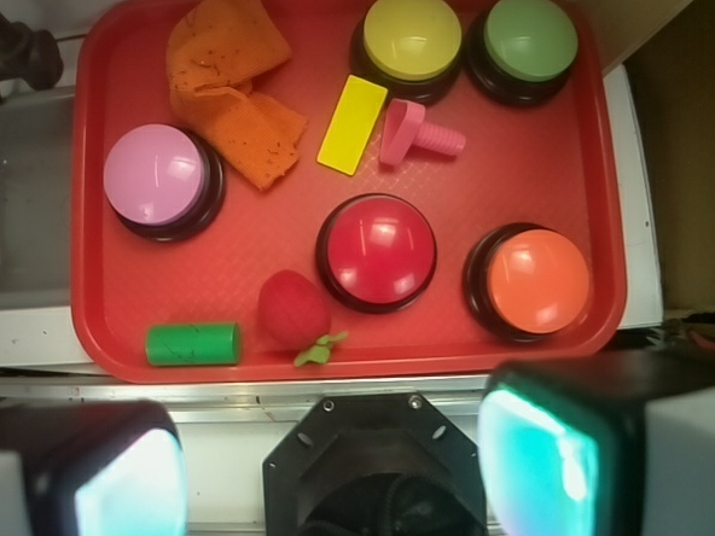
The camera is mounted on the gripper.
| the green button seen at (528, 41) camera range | 29 centimetres |
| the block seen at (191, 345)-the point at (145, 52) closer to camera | the block seen at (191, 345) |
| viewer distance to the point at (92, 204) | 28 centimetres |
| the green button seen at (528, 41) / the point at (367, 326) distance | 24 centimetres |
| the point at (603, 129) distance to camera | 31 centimetres |
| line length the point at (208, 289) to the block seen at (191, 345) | 5 centimetres |
